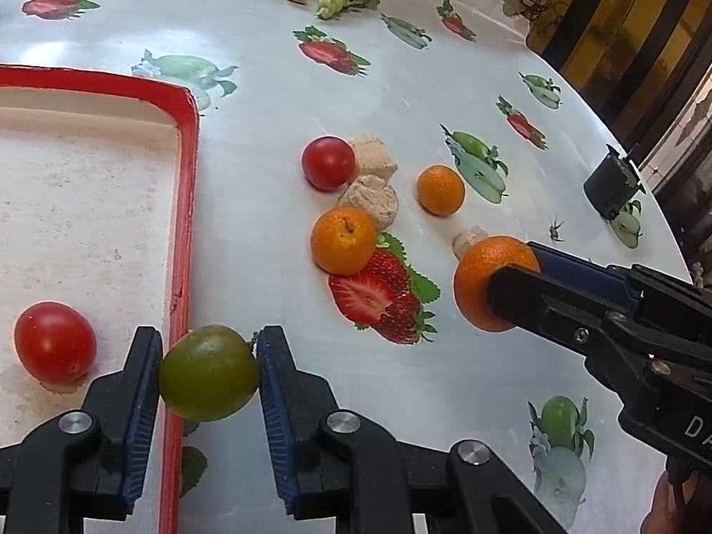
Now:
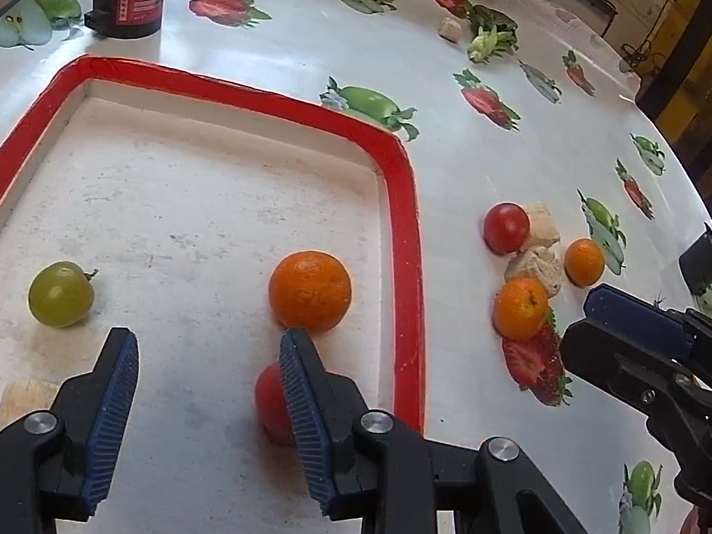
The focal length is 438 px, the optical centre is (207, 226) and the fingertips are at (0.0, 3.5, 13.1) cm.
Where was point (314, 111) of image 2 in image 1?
[105, 78]
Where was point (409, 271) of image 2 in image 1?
[183, 211]
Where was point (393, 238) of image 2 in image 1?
[179, 185]
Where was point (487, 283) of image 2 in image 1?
[307, 220]
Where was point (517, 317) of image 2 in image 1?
[333, 248]
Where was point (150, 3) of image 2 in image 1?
out of view
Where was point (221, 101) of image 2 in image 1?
[19, 84]
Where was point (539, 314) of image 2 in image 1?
[363, 243]
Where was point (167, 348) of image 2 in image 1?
out of view
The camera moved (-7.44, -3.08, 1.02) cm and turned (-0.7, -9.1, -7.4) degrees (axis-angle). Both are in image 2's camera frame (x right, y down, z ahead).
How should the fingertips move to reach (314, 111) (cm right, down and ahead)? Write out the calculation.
Same point in image 1: (105, 78)
Lens distortion: too large to triangulate
Depth by eye ≈ 24.6 cm
Right of the camera ≈ 6.3 cm
Down from the camera ≈ -6.8 cm
Offset = (right, down, depth) - fingertips = (6.3, -6.8, 24.6) - (0.0, 3.5, 13.1) = (6.3, -10.3, 11.5) cm
Would the fingertips close on that exact spot? no
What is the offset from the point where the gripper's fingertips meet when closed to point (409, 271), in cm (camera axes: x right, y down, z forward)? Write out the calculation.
Same point in image 1: (183, 211)
Lens distortion: too large to triangulate
Depth by eye ≈ 19.4 cm
Right of the camera ≈ 9.7 cm
Down from the camera ≈ 2.2 cm
Offset = (right, down, depth) - fingertips = (9.7, 2.2, 19.4) - (0.0, 3.5, 13.1) = (9.7, -1.3, 6.3) cm
Would the fingertips close on that exact spot? no
